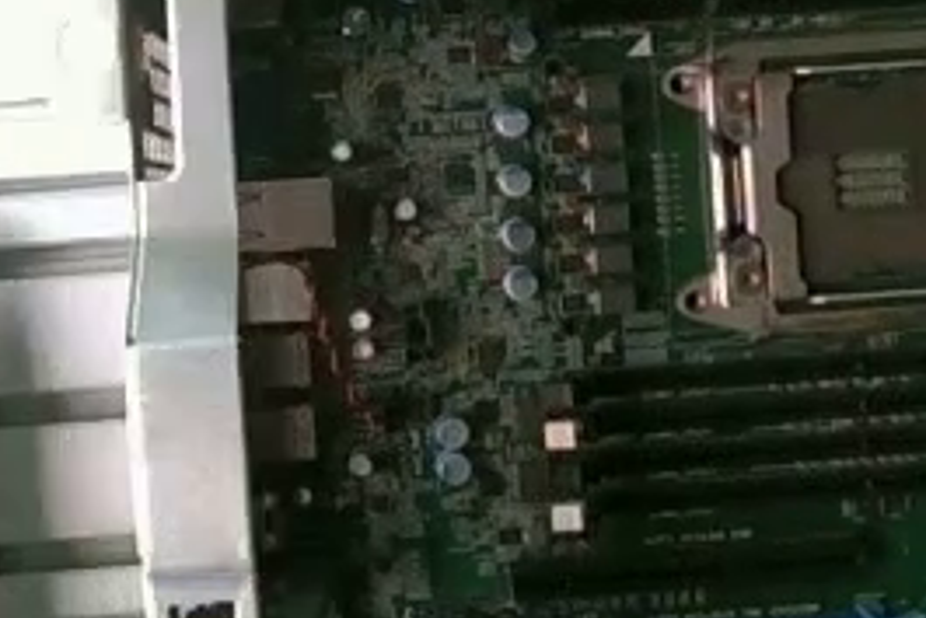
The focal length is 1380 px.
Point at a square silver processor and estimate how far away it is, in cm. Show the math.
Position in the image: (868, 148)
Edge pixels: (858, 31), (877, 324)
Span in the image = sqrt((877 - 858)**2 + (324 - 31)**2) = 294 px
Physical span ~ 7.6 cm
Depth = focal length * physical span / span in the image = 1380 * 7.6 / 294 = 35.7 cm
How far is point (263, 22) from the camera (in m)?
0.330
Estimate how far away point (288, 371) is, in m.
0.337
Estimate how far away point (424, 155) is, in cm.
35.5
